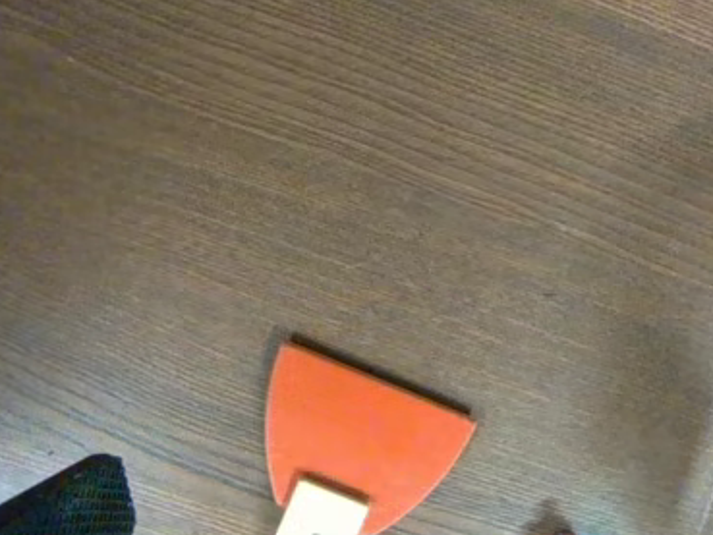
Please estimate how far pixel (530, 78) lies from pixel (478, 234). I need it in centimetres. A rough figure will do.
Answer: 8
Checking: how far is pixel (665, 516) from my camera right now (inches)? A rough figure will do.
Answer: 11
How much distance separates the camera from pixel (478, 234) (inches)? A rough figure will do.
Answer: 11
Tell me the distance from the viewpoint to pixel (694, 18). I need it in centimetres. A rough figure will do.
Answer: 27
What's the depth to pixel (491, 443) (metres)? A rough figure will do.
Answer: 0.29
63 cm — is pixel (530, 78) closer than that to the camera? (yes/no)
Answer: Yes.
